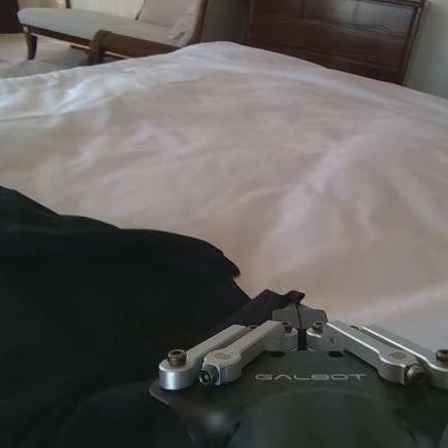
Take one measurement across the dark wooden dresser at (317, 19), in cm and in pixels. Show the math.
Actual size ~ 111.8 cm
Edge pixels: (251, 4), (413, 42)
Size in pixels = sqrt((413 - 251)**2 + (42 - 4)**2) = 166 px
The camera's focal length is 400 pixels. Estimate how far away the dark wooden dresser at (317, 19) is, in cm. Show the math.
Depth = focal length * actual size / size in pixels = 400 * 111.8 / 166 = 269.4 cm
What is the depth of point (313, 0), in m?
2.58
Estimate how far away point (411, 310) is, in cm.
33.1
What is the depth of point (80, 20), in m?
3.13
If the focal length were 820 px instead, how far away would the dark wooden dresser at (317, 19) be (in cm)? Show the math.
Depth = focal length * actual size / size in pixels = 820 * 111.8 / 166 = 552.3 cm
